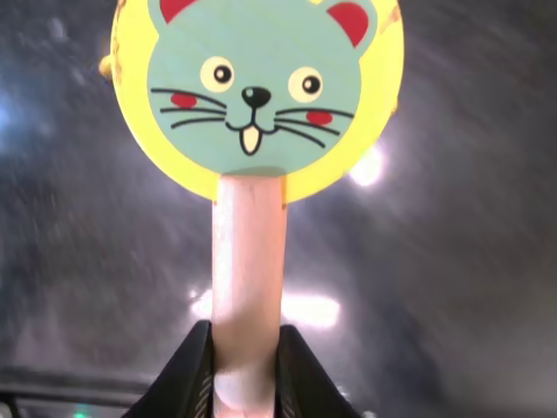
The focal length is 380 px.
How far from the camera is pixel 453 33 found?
0.193 m

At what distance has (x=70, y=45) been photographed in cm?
18.3

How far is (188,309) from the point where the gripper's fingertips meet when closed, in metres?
0.184

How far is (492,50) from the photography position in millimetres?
198

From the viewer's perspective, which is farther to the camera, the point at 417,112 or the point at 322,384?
the point at 417,112

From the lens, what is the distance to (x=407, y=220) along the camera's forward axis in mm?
245

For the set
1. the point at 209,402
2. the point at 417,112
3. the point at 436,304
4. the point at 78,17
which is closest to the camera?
the point at 209,402

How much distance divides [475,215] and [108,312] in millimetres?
260

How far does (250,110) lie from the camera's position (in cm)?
7.5

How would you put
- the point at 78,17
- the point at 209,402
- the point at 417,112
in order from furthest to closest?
the point at 417,112 → the point at 78,17 → the point at 209,402

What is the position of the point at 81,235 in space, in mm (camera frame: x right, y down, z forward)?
(-128, 17, 237)

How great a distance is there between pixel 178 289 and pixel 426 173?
6.97 inches

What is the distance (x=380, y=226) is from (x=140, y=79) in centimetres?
20.0

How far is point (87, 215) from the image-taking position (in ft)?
0.756

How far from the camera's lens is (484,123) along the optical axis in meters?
0.219

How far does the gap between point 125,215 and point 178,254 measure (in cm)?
4.2

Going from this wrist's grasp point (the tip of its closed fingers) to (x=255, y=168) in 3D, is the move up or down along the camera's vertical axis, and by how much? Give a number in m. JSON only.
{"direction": "up", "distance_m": 0.040}

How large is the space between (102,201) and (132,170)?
3.1cm

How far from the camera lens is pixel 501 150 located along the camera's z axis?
228 mm

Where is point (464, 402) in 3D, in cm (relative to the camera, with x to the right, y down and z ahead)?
(15.5, 16.2, 32.8)

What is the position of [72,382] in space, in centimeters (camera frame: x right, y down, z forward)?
(-17.3, 14.6, 30.3)

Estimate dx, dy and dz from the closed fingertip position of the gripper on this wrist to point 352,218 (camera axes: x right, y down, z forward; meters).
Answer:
(0.053, -0.025, 0.143)

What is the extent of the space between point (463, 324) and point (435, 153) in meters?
0.138

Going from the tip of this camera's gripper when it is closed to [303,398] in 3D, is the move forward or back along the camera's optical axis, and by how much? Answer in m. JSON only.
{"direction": "back", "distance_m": 0.033}

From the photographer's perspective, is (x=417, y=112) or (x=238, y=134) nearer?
(x=238, y=134)

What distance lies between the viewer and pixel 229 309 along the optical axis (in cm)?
8.1
